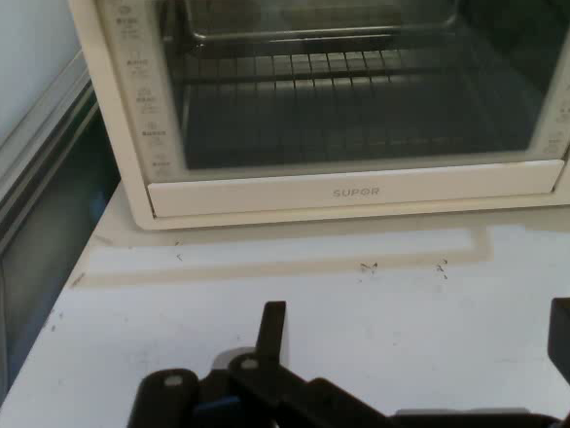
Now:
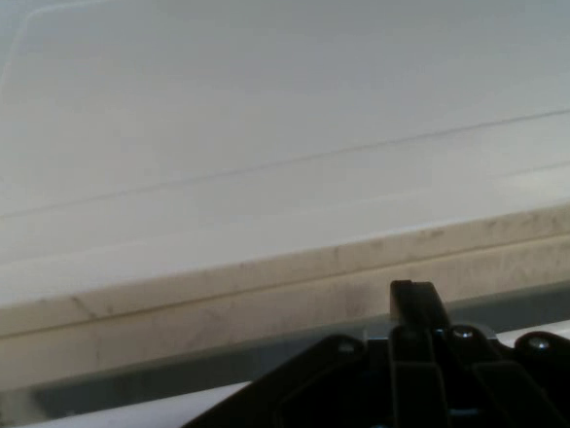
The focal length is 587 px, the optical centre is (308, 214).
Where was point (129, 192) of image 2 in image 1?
out of view
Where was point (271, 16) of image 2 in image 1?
out of view
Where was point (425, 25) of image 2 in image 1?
out of view
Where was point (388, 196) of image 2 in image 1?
out of view
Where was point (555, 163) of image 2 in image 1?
out of view
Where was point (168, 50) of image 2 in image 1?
out of view
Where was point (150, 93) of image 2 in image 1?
out of view
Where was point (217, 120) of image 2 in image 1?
out of view
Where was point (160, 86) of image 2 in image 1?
out of view
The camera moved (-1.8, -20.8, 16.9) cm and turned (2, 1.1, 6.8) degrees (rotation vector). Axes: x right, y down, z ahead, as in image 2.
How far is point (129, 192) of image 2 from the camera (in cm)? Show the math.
Same point in image 1: out of view, so can't triangulate
Estimated depth ≈ 27.8 cm
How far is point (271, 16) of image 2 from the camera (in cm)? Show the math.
Same point in image 1: out of view, so can't triangulate
Estimated depth ≈ 41.3 cm
